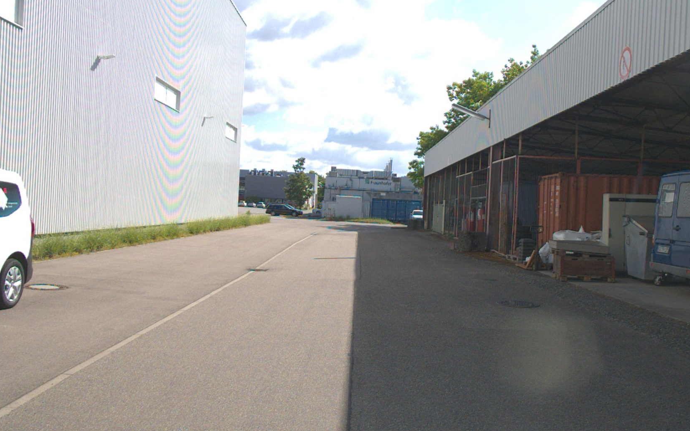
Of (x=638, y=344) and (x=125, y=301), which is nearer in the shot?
(x=638, y=344)

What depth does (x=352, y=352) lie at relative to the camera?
284 inches

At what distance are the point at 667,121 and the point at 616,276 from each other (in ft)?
42.3

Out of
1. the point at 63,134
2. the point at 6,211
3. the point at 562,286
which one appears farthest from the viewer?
the point at 63,134

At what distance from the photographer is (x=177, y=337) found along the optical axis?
314 inches

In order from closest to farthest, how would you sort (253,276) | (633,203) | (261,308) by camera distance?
(261,308) < (253,276) < (633,203)

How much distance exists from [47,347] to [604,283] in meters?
11.4

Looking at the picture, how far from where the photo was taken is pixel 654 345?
785cm

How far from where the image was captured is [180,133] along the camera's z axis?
3502 centimetres

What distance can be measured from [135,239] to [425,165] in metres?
33.1

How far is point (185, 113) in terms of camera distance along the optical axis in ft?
118

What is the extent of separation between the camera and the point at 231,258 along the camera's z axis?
19.4 meters

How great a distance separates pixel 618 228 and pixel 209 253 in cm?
1149

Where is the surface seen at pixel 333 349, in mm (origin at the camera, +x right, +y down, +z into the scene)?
(-119, 1373, 7288)

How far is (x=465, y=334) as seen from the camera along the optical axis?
27.1 ft

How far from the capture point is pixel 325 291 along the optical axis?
39.9 feet

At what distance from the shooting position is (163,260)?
17.6 metres

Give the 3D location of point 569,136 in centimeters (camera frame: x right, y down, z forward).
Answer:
(1099, -369, 3275)

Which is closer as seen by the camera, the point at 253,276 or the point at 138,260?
the point at 253,276

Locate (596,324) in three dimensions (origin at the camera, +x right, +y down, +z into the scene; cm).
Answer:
(342, 142, 913)

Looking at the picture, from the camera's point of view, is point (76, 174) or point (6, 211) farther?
point (76, 174)

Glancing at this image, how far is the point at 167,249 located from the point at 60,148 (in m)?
4.55

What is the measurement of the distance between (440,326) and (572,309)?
2.96 m
